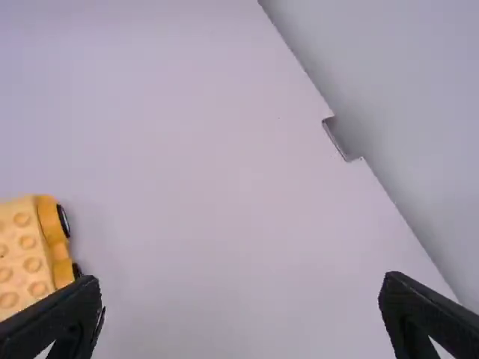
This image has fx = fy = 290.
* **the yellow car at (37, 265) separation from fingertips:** 6 in
